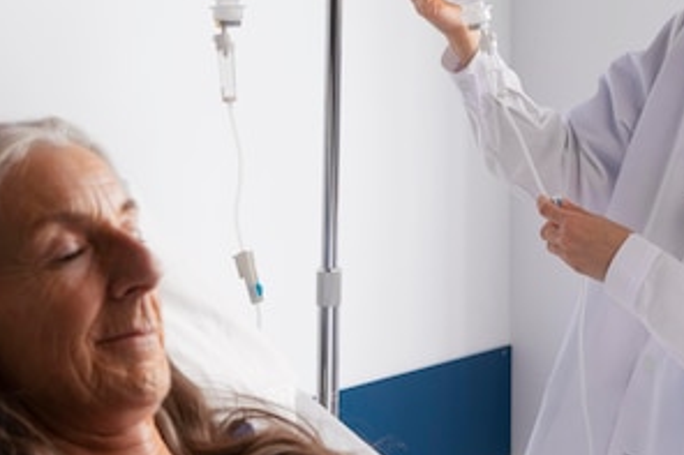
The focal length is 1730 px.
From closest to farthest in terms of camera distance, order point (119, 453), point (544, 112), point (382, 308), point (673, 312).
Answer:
point (119, 453) < point (673, 312) < point (544, 112) < point (382, 308)

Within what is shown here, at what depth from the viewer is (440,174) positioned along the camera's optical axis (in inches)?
121

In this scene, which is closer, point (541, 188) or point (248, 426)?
point (248, 426)

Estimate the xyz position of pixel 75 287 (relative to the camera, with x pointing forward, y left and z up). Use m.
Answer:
(1.54, 0.23, -0.05)

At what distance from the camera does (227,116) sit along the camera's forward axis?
8.45 ft

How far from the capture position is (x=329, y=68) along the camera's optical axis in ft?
7.48

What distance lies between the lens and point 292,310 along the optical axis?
2739 mm

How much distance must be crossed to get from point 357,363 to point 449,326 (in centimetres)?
32

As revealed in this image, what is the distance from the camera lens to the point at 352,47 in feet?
9.31

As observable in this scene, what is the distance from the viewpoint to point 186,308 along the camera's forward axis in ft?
6.04

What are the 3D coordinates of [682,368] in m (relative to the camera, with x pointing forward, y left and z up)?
(2.10, -0.42, -0.17)

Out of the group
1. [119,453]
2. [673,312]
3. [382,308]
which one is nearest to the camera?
[119,453]

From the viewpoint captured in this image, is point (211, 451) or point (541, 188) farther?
point (541, 188)

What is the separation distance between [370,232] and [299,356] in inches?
11.3

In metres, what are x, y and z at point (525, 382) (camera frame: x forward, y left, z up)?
(3.34, -0.36, -0.30)

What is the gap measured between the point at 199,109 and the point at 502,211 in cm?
93

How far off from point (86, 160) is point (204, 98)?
0.93 m

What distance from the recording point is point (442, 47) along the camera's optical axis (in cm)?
302

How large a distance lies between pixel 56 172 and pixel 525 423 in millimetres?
1921

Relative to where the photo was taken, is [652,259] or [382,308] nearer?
[652,259]

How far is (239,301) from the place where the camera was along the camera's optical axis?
2622 millimetres

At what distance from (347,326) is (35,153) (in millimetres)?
1334

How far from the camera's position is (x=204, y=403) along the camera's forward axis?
5.67 ft
